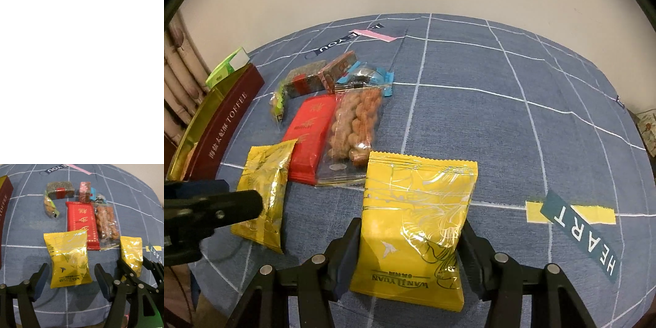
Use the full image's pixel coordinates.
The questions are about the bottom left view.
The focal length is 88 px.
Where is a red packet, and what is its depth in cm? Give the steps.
Position in the image: (81, 222)
Edges: (67, 228), (96, 223)
Size in pixels = √((96 - 67)² + (228 - 223)²) = 29 px
Actual size ≈ 5.7 cm
Distance = focal length · actual size / size in pixels = 88 · 5.7 / 29 = 17.3 cm
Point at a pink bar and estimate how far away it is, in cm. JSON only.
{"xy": [84, 190], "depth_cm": 15.8}
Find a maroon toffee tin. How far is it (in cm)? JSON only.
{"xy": [0, 222], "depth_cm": 14.1}
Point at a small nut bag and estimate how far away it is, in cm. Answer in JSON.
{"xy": [48, 206], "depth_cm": 15.8}
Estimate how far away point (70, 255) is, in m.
0.136
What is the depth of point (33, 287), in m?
0.066
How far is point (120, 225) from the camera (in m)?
0.194
